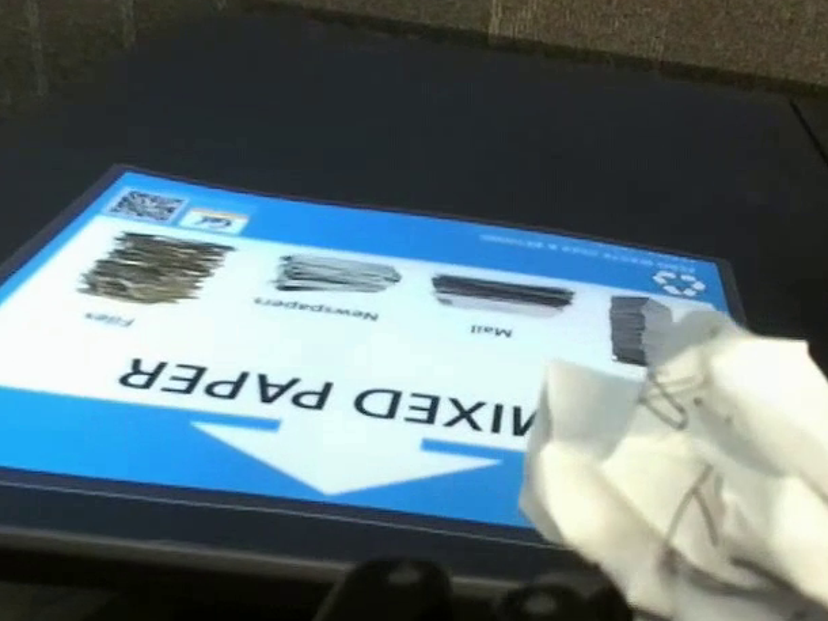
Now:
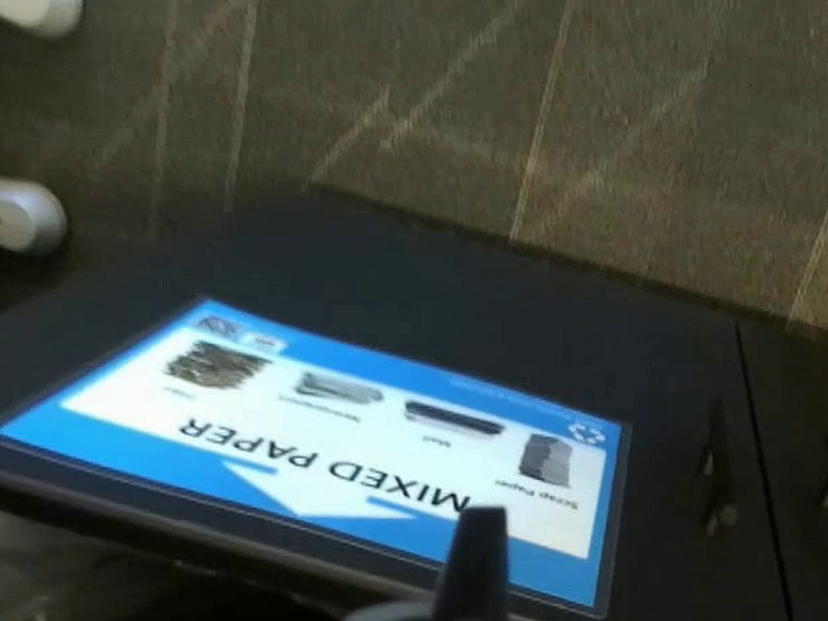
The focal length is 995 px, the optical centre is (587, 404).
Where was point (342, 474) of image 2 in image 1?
[375, 410]
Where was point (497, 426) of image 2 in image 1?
[564, 292]
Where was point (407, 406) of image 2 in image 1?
[437, 285]
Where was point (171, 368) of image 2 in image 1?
[90, 282]
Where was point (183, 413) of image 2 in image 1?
[121, 352]
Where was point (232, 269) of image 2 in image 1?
[151, 120]
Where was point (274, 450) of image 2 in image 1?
[268, 389]
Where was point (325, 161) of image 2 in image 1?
out of view
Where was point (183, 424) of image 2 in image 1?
[124, 370]
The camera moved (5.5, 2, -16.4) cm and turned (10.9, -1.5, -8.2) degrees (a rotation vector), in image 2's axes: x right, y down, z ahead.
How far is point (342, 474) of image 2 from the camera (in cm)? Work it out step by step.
Match in image 1: (375, 410)
Lens distortion: small
Without the rotation = (375, 410) rotated by (-10.9, 1.5, 8.2) degrees = (386, 571)
Parallax in y = 571 − 474 = 97 px
Pixels from centre = 571 − 404 = 167 px
Depth = (focal length × move down − pixels from centre × move ahead) / parallax = (995 × 2 − 167 × (-16.4)) / 97 = (1990 − (-2738.8)) / 97 = 4728.8 / 97 = 48.8 cm
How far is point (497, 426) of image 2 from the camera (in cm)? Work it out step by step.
Match in image 1: (564, 292)
Lens distortion: small
Without the rotation = (564, 292) rotated by (-10.9, 1.5, 8.2) degrees = (593, 481)
Parallax in x = 593 − 497 = 96 px
Pixels from centre = 593 − 587 = 6 px
Depth = (focal length × move right − pixels from centre × move ahead) / parallax = (995 × 5.5 − 6 × (-16.4)) / 96 = (5472.5 − (-98.4)) / 96 = 5570.9 / 96 = 58.0 cm
